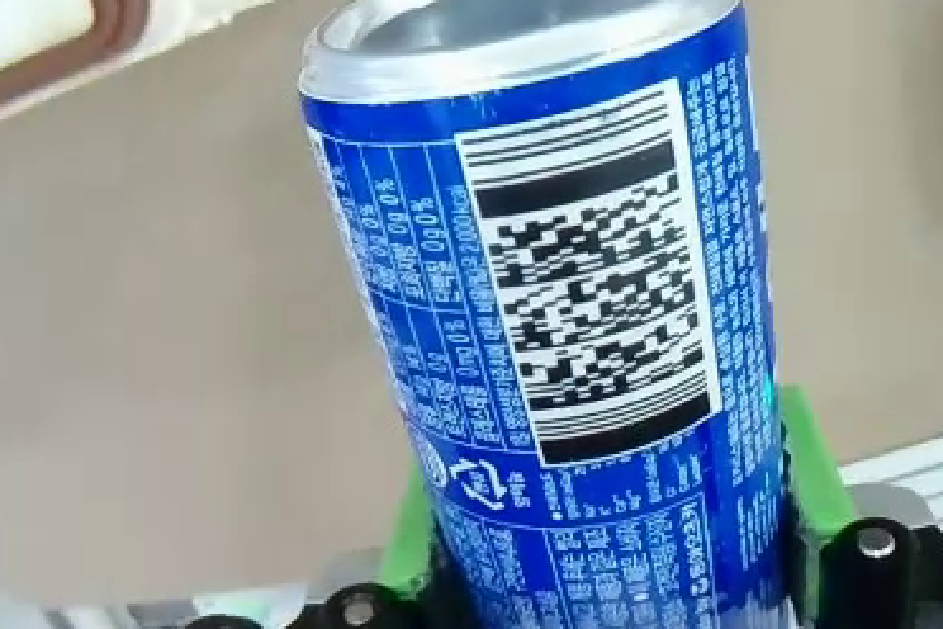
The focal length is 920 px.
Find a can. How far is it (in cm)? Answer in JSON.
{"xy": [528, 120], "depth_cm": 9.0}
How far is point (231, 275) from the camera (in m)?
0.49
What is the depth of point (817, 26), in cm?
45.2
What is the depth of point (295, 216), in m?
0.48
